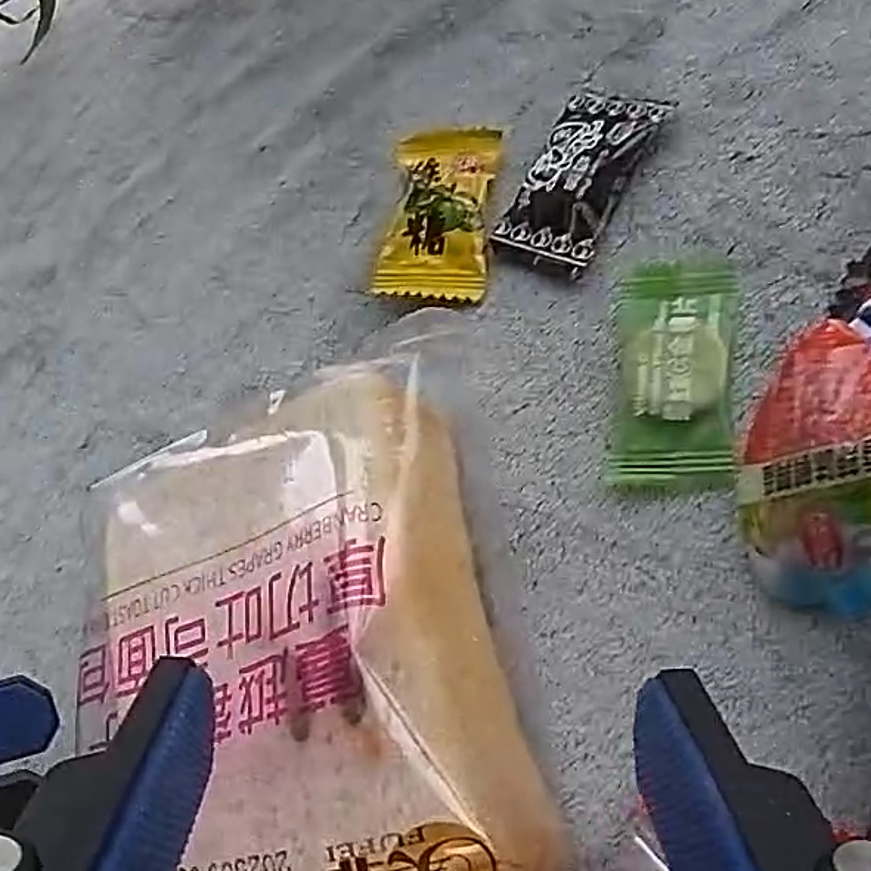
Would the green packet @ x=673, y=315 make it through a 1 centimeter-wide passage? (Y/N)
N
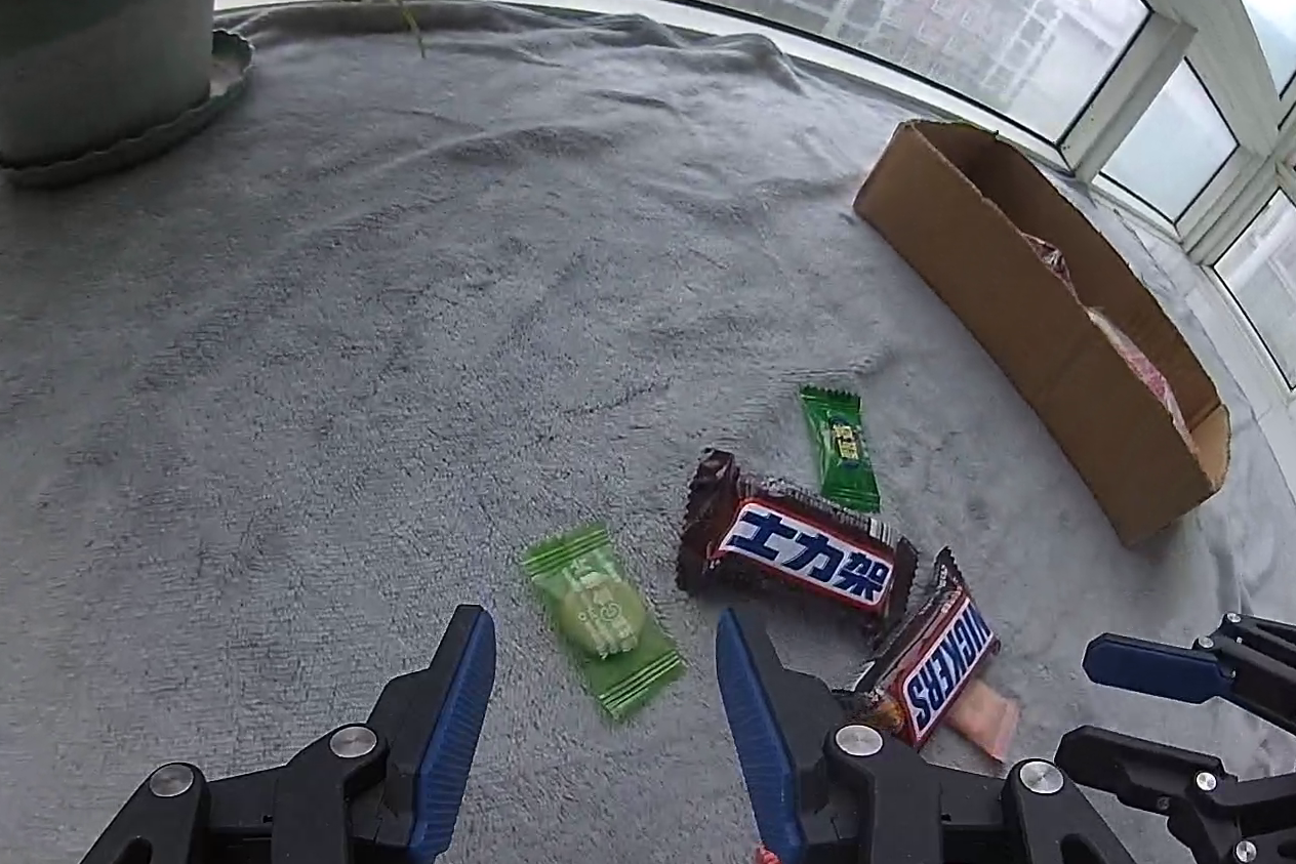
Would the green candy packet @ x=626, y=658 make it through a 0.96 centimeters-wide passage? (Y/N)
N
